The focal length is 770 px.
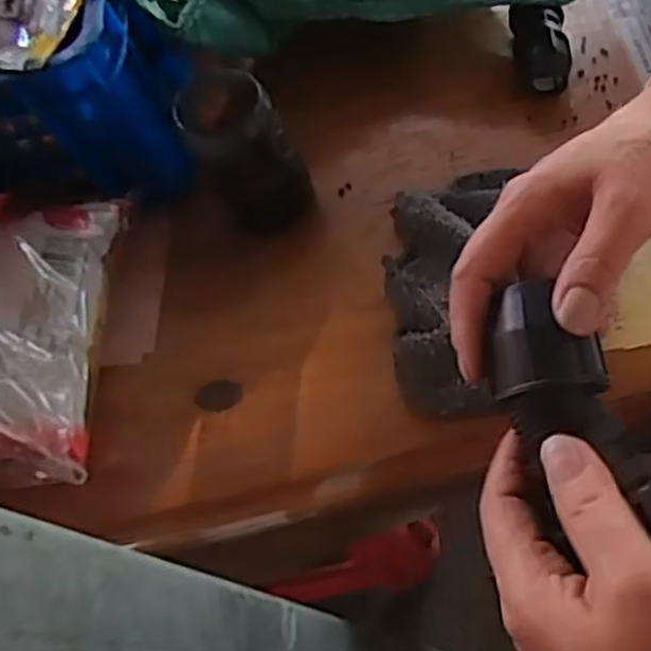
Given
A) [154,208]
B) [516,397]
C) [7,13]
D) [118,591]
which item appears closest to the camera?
[118,591]

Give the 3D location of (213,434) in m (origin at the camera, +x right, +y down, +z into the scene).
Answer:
(-0.069, 0.071, 0.571)

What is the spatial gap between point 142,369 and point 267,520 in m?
0.14

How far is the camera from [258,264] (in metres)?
0.62

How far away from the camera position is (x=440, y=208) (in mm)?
536

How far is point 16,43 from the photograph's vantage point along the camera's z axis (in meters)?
0.55

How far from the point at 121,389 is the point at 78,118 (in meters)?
0.19

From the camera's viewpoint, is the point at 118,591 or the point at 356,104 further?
the point at 356,104

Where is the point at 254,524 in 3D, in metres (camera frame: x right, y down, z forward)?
(-0.041, 0.134, 0.574)

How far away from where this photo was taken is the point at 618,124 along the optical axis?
0.941ft

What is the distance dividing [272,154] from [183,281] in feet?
0.43

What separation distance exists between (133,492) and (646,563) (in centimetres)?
41.6

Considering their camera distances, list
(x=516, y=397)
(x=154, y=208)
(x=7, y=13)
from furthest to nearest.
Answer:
(x=154, y=208) > (x=7, y=13) > (x=516, y=397)

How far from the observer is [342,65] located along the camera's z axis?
2.261ft

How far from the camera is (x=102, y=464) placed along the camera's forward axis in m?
0.58

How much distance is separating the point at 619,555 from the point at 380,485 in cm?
31.6

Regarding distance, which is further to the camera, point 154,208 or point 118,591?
point 154,208

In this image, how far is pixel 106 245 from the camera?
1.998 ft

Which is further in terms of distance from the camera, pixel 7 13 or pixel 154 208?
pixel 154 208

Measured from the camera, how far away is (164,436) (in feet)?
1.94

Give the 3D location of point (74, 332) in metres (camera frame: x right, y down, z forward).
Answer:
(-0.159, 0.001, 0.576)

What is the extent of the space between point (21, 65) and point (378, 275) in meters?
0.27

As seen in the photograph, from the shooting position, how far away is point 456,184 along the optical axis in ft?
1.93
